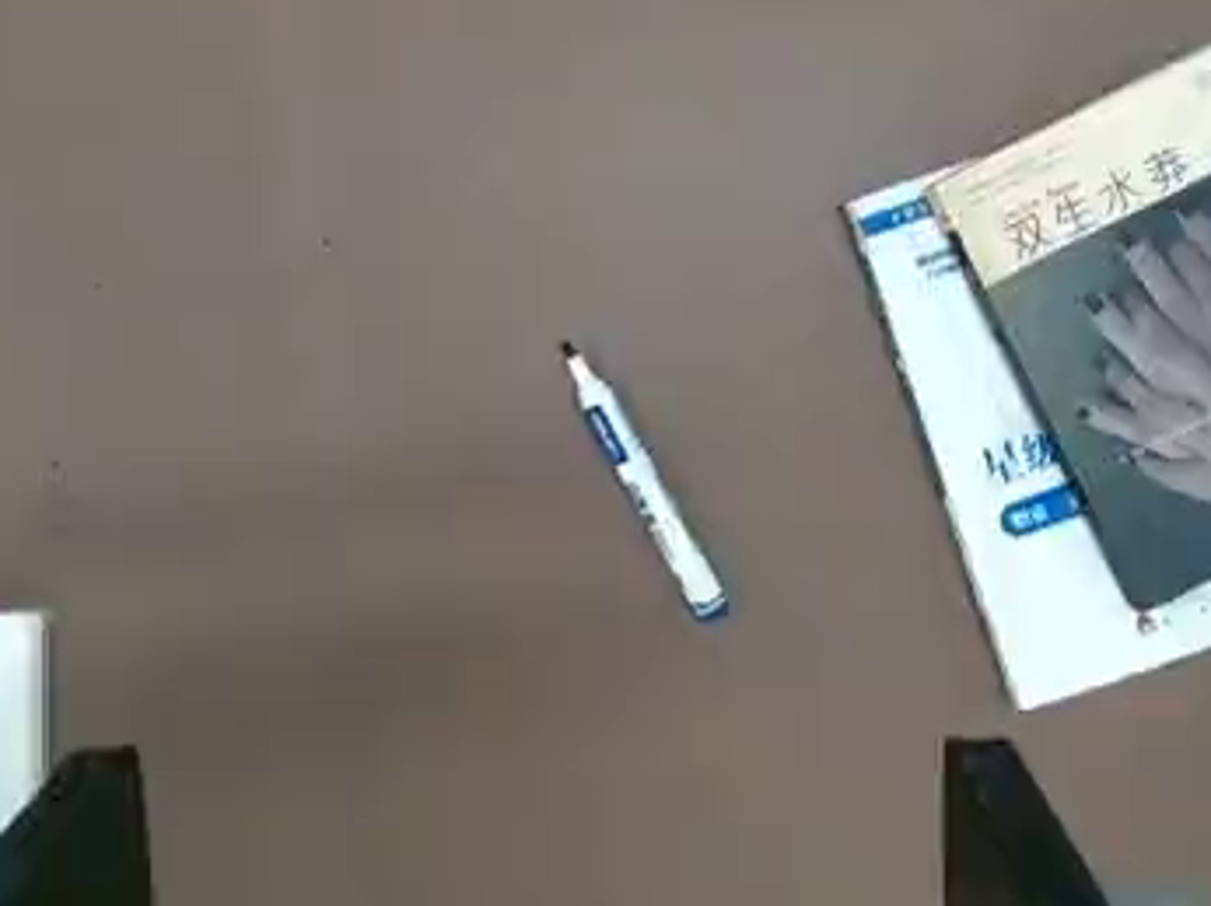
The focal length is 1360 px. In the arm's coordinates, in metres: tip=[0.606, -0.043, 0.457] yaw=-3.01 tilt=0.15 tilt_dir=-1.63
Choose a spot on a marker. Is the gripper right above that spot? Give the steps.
Marker: at (621, 446)
Where the gripper would land: (588, 427)
Error right in the image: about 0.014 m
Error up in the image: about -0.008 m
Image right, in the arm's axes = (cos(yaw), sin(yaw)) = (cos(-3.01), sin(-3.01)) = (-0.991, -0.131)
Image up, in the arm's axes = (-sin(yaw), cos(yaw)) = (0.131, -0.991)
Move = error right * image right + error up * image up = 0.014 * (-0.991, -0.131) + (-0.008) * (0.131, -0.991) = (-0.015, 0.006) m
Target = tip + move = (0.606, -0.043) + (-0.015, 0.006) = (0.591, -0.037) m
Distance to move = sqrt((-0.015)^2 + 0.006^2) = 0.016 m
Lined up (within 0.02 m)? 0.016 < 0.02, so yes
